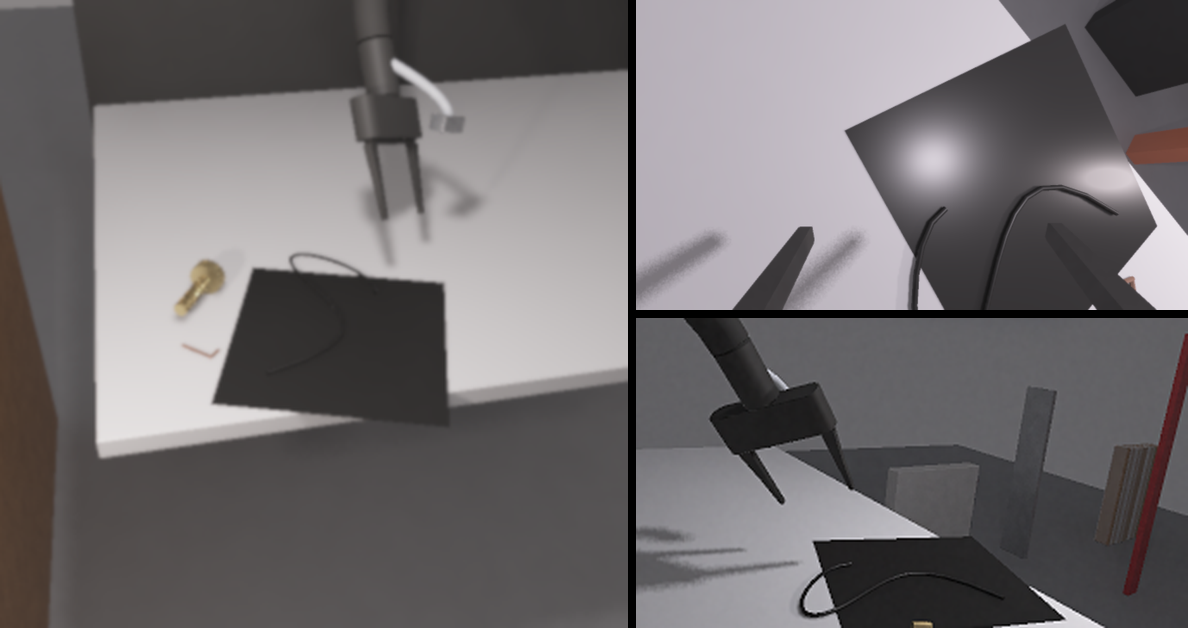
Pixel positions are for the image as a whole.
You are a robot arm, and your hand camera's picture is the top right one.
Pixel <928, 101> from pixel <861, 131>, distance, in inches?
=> About 2.7 in.
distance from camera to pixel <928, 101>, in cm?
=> Around 24.0 cm.
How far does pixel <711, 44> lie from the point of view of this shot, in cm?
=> Around 18.4 cm.
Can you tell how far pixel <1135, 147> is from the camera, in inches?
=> Depth: 66.6 in.
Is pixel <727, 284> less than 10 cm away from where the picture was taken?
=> no
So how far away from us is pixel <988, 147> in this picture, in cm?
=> Pixel <988, 147> sits about 25.9 cm away.
